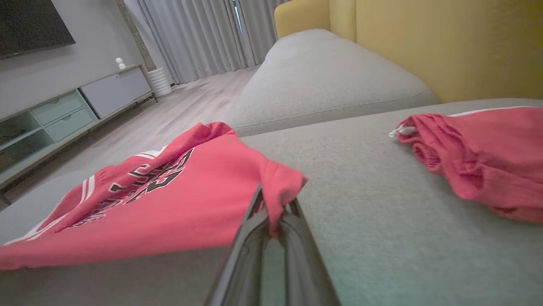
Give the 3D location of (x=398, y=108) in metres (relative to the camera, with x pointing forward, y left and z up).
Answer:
(0.469, -0.285, 0.140)

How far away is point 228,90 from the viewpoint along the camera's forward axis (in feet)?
7.777

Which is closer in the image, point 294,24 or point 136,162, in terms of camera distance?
point 136,162

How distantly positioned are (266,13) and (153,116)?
217.2cm

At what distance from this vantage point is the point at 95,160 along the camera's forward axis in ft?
5.146

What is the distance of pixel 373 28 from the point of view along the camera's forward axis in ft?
3.056

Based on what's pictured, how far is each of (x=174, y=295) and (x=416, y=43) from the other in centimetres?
77.8

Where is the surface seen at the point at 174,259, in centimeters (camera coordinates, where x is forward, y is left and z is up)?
(18.5, 8.7, -7.9)

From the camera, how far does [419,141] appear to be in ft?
0.672

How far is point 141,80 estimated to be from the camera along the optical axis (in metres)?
2.541

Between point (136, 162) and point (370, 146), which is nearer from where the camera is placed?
point (370, 146)

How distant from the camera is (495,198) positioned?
13.3cm

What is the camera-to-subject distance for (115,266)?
0.638 ft

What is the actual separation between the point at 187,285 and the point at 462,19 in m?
0.640

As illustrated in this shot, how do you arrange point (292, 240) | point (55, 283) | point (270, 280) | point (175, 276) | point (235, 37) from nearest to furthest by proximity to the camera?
1. point (292, 240)
2. point (270, 280)
3. point (175, 276)
4. point (55, 283)
5. point (235, 37)

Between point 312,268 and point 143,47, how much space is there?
363.3 centimetres

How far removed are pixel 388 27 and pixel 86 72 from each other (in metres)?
2.899

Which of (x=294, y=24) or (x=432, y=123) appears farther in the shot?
(x=294, y=24)

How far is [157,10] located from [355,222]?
4.175 meters

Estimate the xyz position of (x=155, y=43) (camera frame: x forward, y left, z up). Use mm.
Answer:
(3319, 1876, 2046)

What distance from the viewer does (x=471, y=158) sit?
0.489ft

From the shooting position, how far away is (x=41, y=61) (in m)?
1.782

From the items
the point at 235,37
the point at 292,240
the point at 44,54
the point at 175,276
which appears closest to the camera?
the point at 292,240
